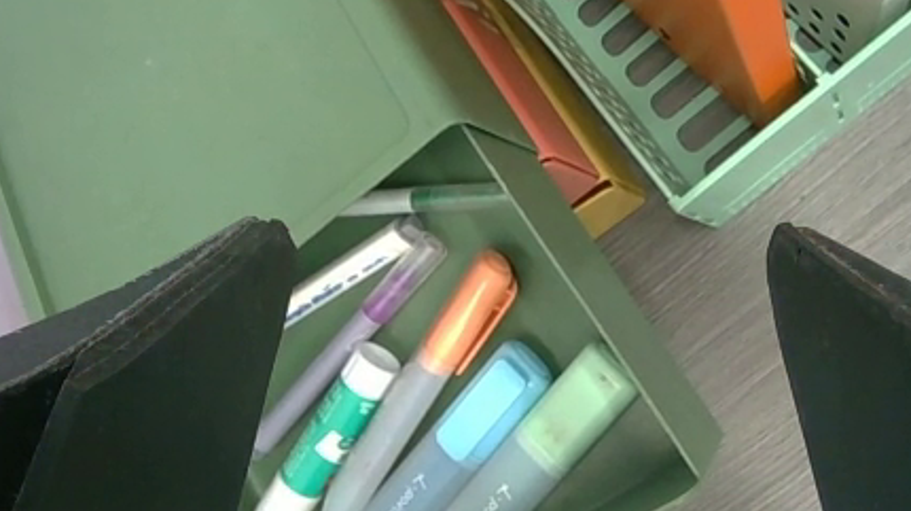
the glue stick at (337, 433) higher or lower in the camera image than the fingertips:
Lower.
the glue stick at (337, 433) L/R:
Left.
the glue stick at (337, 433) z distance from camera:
0.312 metres.
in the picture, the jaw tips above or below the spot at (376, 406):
Above.
